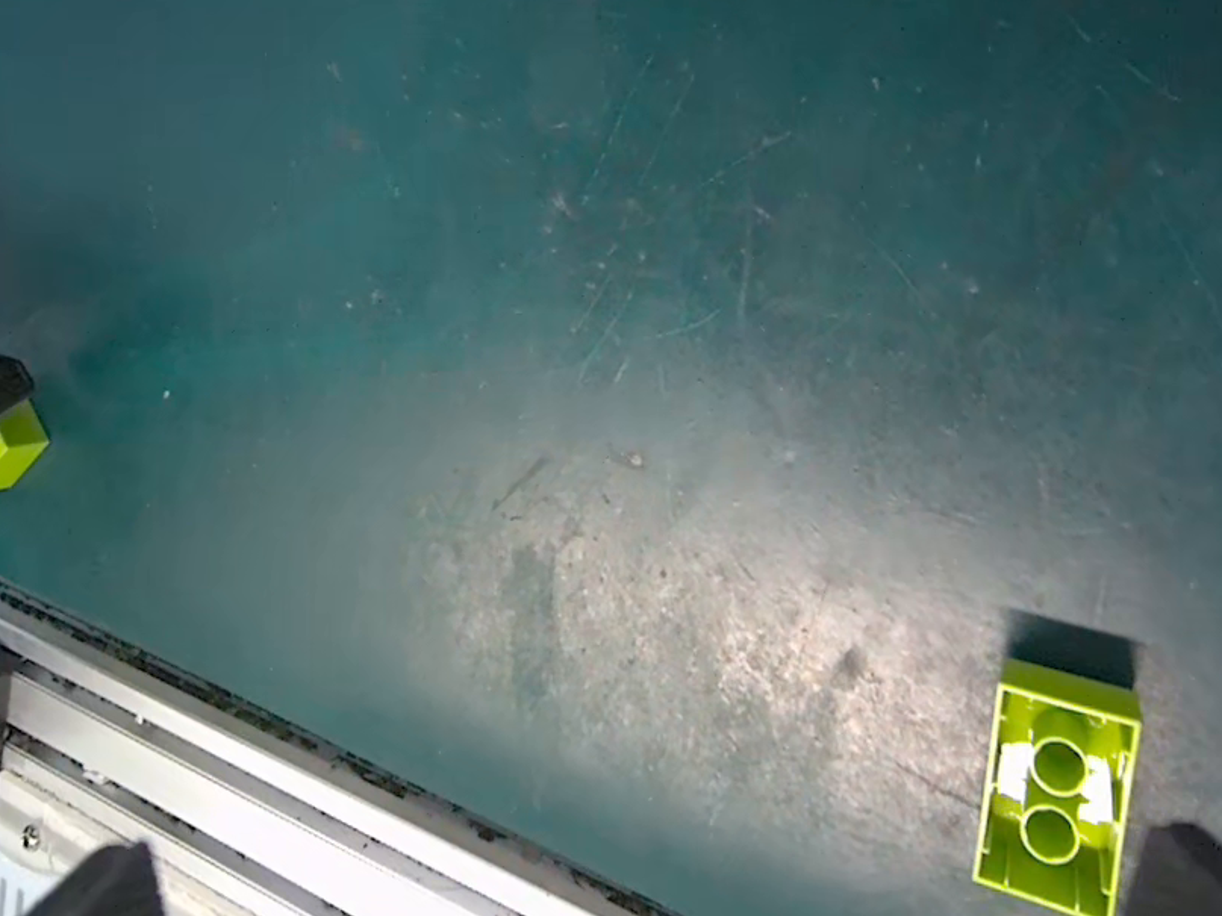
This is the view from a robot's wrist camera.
Q: Quick one: depth of the lime green lego seen at (1060, 771)?
A: 24.6 centimeters from the camera.
Q: What is the length of the lime green lego seen at (1060, 771) at its widest or tallest, whichever is longer?
A: 5.3 centimeters end to end.
